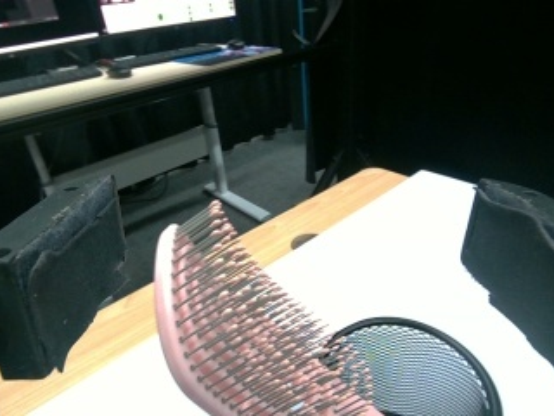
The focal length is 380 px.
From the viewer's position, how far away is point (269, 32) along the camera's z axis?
2.329m

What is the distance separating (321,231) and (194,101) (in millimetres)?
1624

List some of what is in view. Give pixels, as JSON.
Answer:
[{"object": "bristled hairbrush", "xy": [246, 338]}]

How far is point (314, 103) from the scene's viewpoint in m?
1.431

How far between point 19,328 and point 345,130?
1.506 metres

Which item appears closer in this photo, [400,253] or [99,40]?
[400,253]

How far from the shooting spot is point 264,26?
7.534ft

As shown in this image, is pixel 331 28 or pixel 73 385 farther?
pixel 331 28

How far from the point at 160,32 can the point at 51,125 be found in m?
0.826

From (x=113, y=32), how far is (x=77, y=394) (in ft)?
4.690

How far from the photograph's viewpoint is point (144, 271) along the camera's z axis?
151.1 centimetres

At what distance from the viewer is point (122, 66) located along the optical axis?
48.21 inches

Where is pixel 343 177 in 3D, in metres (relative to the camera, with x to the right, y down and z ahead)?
(0.283, -0.129, 1.616)

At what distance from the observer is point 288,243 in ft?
1.658

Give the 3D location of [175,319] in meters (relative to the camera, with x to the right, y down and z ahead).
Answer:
(-0.028, 0.031, 0.102)

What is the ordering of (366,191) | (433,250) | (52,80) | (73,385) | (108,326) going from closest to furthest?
(73,385) → (108,326) → (433,250) → (366,191) → (52,80)

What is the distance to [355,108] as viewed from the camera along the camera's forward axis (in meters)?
1.448

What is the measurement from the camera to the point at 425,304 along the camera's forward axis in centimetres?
37.2
